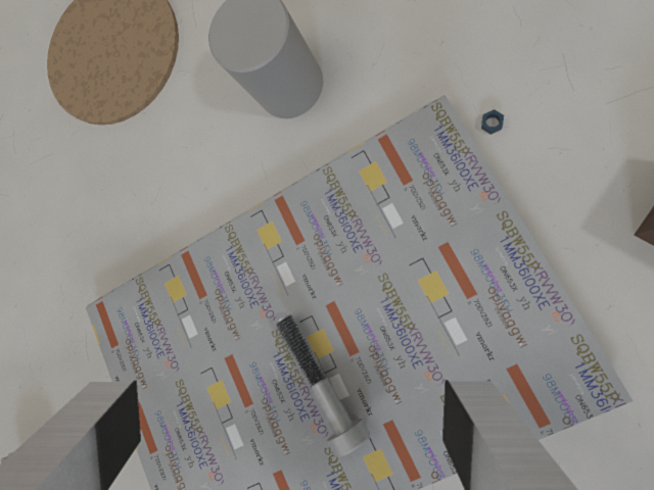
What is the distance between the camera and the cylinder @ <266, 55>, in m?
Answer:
Seen from the camera, the cylinder @ <266, 55> lies at a depth of 0.196m.
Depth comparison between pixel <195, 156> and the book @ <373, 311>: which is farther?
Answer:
From the camera's viewpoint, the farther of pixel <195, 156> and the book @ <373, 311> is pixel <195, 156>.
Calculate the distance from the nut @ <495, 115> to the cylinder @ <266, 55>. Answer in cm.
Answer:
The direct distance between the nut @ <495, 115> and the cylinder @ <266, 55> works out to 11.3cm.
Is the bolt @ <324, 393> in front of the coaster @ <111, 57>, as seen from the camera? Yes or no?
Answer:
yes
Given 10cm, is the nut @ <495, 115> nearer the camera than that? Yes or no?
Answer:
no
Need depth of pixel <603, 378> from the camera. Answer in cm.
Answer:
The estimated depth of pixel <603, 378> from the camera is 19.3cm.
